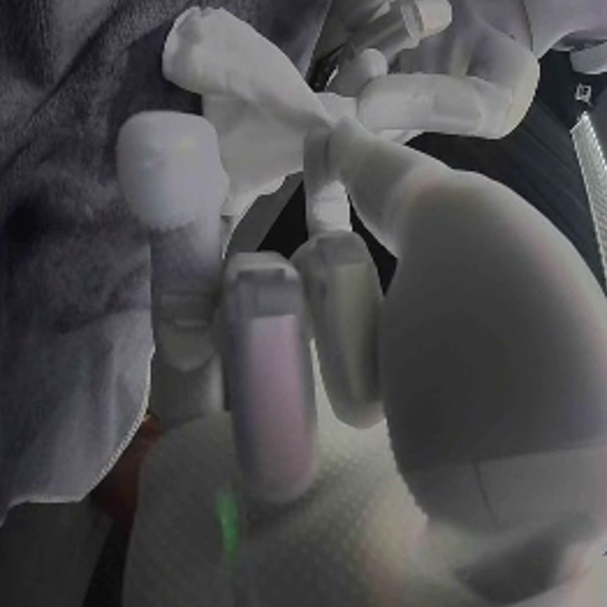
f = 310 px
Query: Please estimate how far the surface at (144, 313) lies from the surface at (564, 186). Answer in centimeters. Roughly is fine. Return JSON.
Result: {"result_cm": 205}
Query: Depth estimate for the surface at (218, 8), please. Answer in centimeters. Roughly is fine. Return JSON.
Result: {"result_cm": 11}
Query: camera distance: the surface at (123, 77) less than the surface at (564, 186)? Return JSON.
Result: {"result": true}
